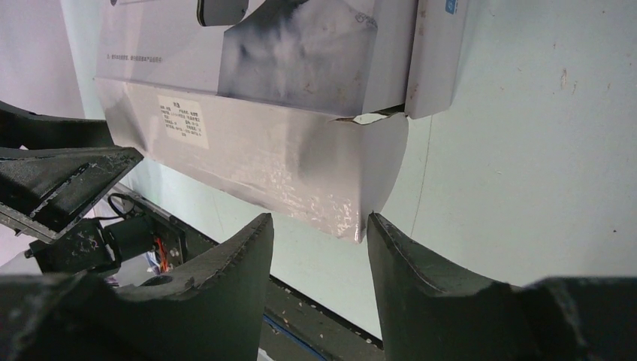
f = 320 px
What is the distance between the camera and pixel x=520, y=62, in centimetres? 17.1cm
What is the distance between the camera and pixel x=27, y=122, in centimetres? 27.6cm
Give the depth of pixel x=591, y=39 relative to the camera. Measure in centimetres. 15.2cm
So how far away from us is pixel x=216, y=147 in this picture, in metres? 0.187m
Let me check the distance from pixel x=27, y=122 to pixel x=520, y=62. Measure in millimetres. 376mm
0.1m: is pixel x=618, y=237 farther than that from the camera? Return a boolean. true
